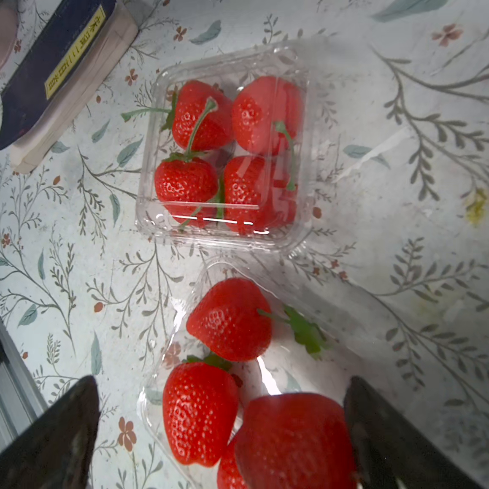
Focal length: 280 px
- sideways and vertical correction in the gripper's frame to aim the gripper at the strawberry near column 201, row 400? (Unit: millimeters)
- left: 12 mm, then down: 40 mm
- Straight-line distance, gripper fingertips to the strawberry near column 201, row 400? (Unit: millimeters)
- 48 mm
